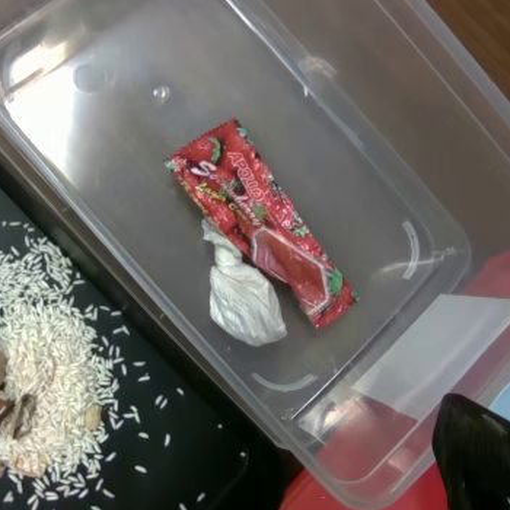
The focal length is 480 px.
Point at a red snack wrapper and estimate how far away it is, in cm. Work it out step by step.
Pixel: (219, 168)
Opposite edges: (199, 139), (329, 321)
Size in the image = √((329 − 199)² + (321 − 139)²) = 224 px
Actual size ≈ 13.4 cm
Depth = focal length × actual size / size in the image = 480 × 13.4 / 224 = 28.7 cm
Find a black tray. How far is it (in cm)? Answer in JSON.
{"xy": [219, 461], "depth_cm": 27.7}
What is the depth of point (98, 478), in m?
0.263
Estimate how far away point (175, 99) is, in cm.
30.1
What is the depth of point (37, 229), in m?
0.275
